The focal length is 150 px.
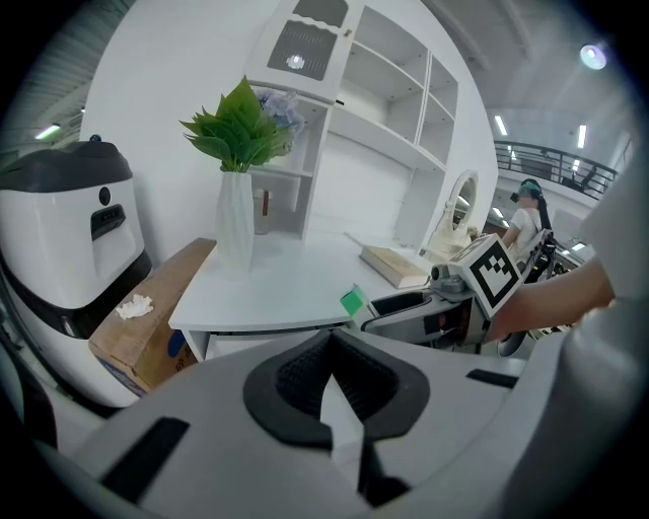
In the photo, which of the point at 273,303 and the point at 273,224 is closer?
the point at 273,303

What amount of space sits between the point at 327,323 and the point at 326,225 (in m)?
0.625

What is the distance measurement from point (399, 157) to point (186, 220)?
3.721 ft

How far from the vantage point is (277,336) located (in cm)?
32.7

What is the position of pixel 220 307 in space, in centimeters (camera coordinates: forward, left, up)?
(21.8, 17.6, -8.4)

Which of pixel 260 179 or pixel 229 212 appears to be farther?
pixel 260 179

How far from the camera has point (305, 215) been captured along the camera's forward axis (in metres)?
0.529

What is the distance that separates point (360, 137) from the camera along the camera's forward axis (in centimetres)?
59.6

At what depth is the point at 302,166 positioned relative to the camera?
62.1cm

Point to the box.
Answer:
(354, 301)

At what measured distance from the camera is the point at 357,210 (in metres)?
0.844

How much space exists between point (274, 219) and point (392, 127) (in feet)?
2.564

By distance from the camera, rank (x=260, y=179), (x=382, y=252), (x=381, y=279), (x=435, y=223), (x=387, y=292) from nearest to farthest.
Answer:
1. (x=387, y=292)
2. (x=381, y=279)
3. (x=382, y=252)
4. (x=260, y=179)
5. (x=435, y=223)

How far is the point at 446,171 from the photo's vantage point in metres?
0.647

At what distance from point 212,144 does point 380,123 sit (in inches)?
34.65

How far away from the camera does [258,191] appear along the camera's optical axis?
18.04 inches

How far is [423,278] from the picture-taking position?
442 mm

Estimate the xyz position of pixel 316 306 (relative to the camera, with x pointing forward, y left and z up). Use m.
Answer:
(0.282, 0.019, -0.094)
